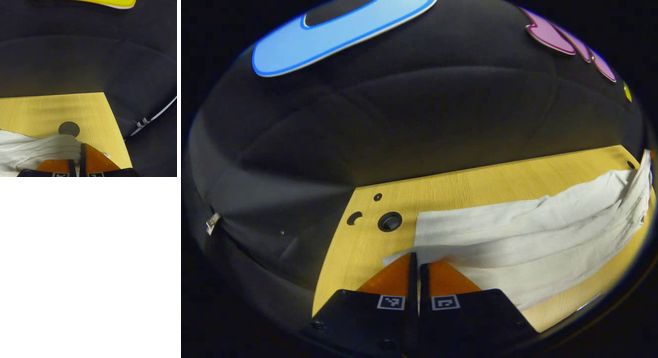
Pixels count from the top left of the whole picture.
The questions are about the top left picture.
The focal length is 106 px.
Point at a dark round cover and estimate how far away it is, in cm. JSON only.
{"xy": [68, 129], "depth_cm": 27.6}
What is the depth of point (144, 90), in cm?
31.2
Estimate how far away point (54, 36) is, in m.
0.15
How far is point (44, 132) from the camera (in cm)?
26.3
